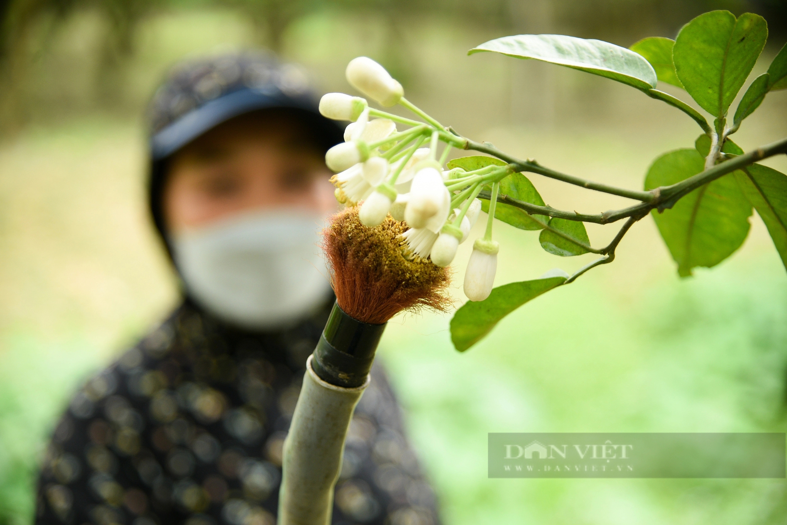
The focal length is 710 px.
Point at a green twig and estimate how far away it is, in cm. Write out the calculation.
Pixel: (558, 174)
Edges: (465, 145), (652, 199)
Apparent size = √((652 - 465)² + (199 - 145)²) = 195 px
True size ≈ 5.9 cm
Distance from the camera = focal length × true size / apparent size = 710 × 5.9 / 195 = 21.5 cm
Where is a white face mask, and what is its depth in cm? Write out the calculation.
Pixel: (255, 267)
Edges: (175, 263), (326, 270)
Apparent size = √((326 - 175)² + (270 - 263)²) = 151 px
True size ≈ 15.0 cm
Distance from the camera = focal length × true size / apparent size = 710 × 15.0 / 151 = 70.5 cm
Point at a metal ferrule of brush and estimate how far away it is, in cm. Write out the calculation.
Pixel: (345, 349)
Edges: (334, 385), (355, 319)
Apparent size = √((355 - 334)² + (385 - 319)²) = 69 px
True size ≈ 2.2 cm
Distance from the camera = focal length × true size / apparent size = 710 × 2.2 / 69 = 22.6 cm
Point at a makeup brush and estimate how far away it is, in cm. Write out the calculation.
Pixel: (379, 270)
Edges: (322, 231), (444, 310)
Apparent size = √((444 - 322)² + (310 - 231)²) = 145 px
True size ≈ 4.5 cm
Distance from the camera = focal length × true size / apparent size = 710 × 4.5 / 145 = 22.0 cm
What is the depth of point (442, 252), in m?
0.202
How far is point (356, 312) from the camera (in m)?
0.223
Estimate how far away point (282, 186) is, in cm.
71.7
